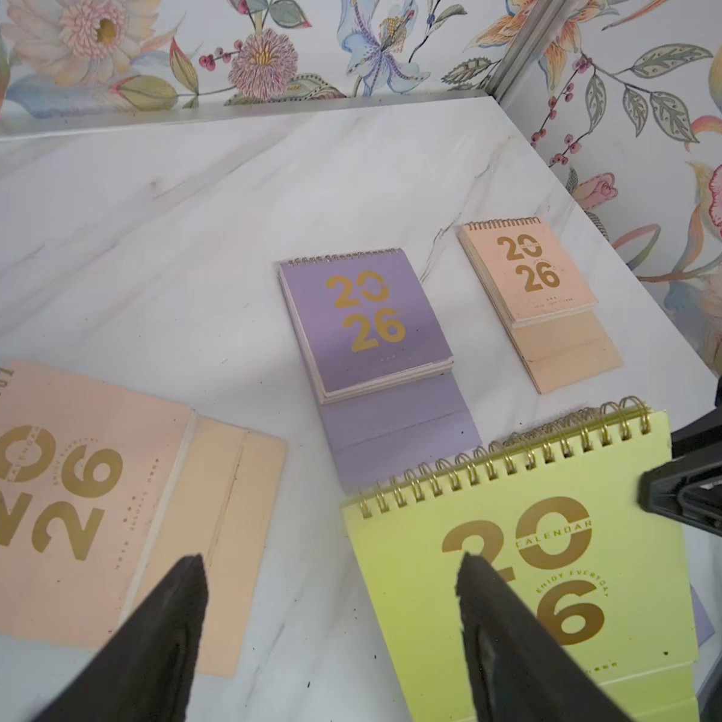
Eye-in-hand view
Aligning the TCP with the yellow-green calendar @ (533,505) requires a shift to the right.
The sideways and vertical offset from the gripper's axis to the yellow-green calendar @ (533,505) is 9 cm to the right and 5 cm down.
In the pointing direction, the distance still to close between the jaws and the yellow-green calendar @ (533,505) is 7 cm.
